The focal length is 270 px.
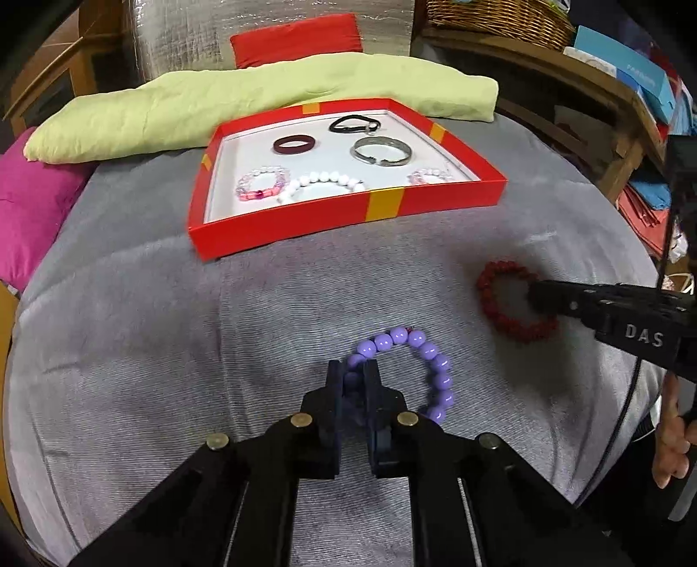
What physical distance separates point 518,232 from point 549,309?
91mm

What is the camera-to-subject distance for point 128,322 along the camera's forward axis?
5.65 inches

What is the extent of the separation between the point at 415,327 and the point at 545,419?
0.328 ft

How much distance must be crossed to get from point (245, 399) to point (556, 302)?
187mm

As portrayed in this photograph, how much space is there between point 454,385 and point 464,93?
0.502m

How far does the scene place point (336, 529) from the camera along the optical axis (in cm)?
9.0

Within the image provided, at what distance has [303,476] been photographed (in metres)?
0.067

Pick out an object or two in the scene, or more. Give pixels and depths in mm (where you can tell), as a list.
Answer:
- light green cushion (261,104): 295 mm
- magenta cushion (31,206)
- grey cloth (130,349): 132 mm
- purple bead bracelet (428,365)
- wicker basket (495,17)
- metal bangle (380,151)

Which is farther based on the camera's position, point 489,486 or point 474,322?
point 474,322

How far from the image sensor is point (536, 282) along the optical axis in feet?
0.480

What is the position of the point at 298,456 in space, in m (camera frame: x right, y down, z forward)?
(-0.015, 0.046, 0.068)

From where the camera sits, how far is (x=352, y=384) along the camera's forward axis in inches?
4.85

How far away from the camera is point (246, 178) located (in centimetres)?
22.8

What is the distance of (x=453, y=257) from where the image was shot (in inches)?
6.90

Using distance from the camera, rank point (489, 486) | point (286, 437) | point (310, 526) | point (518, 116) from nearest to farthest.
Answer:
1. point (489, 486)
2. point (286, 437)
3. point (310, 526)
4. point (518, 116)

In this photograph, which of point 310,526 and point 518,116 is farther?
point 518,116

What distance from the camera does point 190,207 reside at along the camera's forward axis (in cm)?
16.6

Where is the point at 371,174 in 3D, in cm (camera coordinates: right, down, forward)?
(2.2, -11.6, 22.9)
